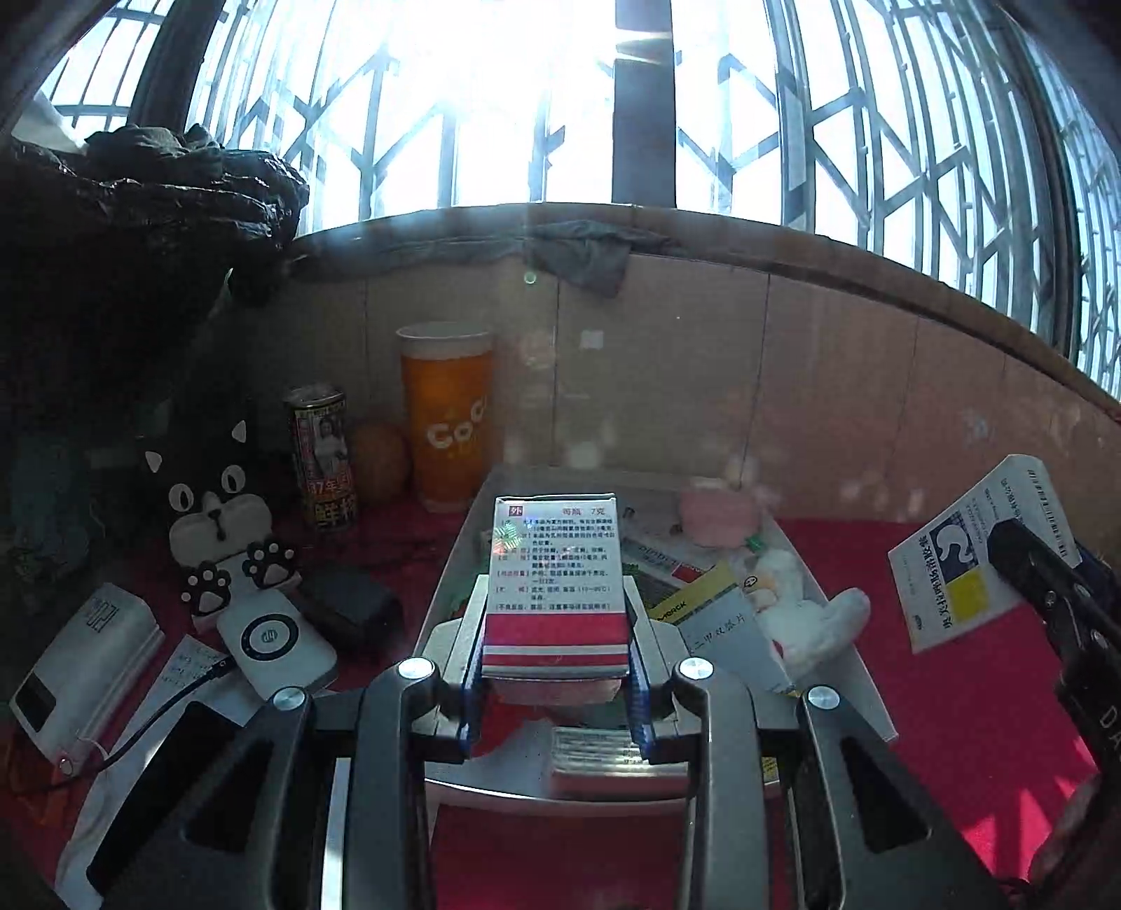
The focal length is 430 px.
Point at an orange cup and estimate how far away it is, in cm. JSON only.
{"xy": [445, 414], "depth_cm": 34.7}
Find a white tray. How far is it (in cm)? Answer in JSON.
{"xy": [455, 563], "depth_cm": 27.5}
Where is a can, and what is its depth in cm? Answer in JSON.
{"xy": [323, 456], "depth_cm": 29.8}
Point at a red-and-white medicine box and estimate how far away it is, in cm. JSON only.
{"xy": [558, 582], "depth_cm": 9.6}
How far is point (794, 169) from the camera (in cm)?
38.3
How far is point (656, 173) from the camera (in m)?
0.403
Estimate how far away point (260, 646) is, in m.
0.206
